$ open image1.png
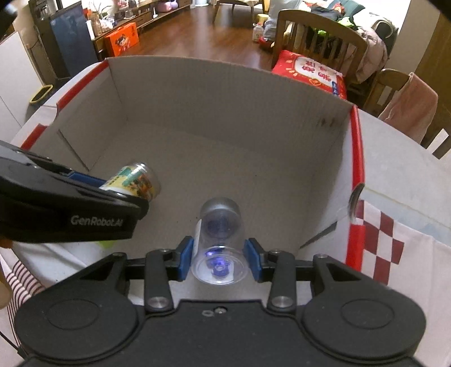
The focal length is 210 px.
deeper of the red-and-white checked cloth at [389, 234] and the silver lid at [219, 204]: red-and-white checked cloth
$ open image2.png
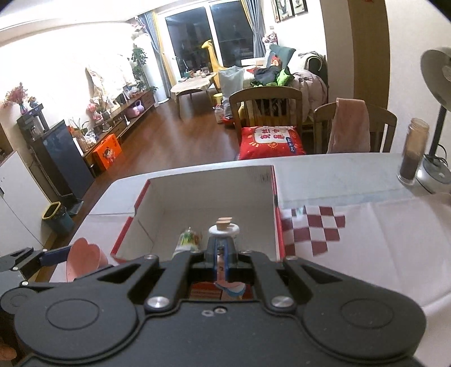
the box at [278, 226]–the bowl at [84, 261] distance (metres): 0.260
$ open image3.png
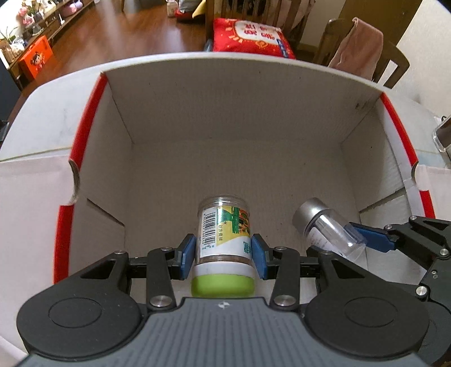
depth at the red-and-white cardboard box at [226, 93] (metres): 0.173
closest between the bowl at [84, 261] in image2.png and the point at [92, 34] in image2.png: bowl at [84, 261] in image2.png
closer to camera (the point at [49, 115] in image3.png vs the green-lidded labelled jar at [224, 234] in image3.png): green-lidded labelled jar at [224, 234] in image3.png
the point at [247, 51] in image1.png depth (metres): 1.816
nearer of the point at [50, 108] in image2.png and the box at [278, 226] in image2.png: box at [278, 226] in image2.png
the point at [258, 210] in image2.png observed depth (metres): 0.451
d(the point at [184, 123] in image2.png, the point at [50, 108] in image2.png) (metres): 1.979
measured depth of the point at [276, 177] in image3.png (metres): 0.221
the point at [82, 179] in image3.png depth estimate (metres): 0.110
